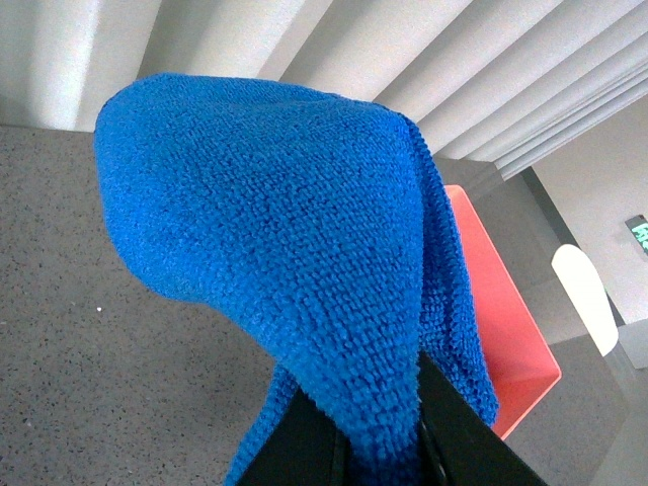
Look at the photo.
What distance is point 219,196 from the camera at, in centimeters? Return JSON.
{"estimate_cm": 9.0}
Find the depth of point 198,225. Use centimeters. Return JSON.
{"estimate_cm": 8.7}
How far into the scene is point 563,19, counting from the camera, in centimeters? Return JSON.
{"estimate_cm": 56.5}
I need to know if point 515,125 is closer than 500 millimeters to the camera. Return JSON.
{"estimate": false}
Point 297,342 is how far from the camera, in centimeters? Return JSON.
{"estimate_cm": 7.0}
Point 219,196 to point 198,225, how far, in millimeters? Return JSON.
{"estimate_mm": 8}
